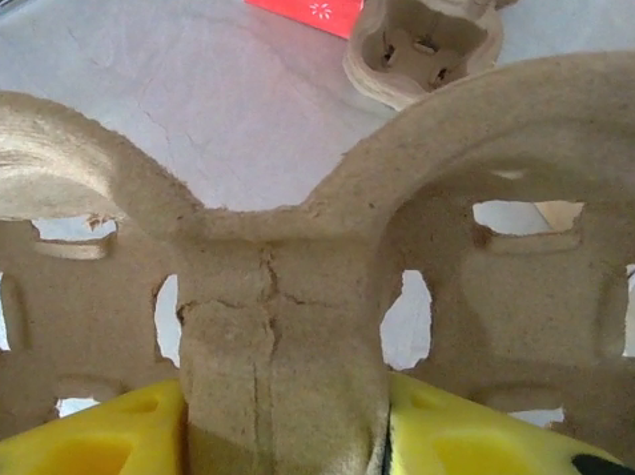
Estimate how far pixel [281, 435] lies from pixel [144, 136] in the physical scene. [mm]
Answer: Approx. 383 millimeters
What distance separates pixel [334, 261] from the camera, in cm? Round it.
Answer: Approx. 8 centimeters
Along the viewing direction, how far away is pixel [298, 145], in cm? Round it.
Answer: Approx. 42 centimeters
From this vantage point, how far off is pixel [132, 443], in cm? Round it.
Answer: Approx. 7 centimeters
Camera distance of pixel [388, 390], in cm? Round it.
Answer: Approx. 8 centimeters
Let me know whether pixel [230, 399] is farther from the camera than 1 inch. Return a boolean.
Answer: True
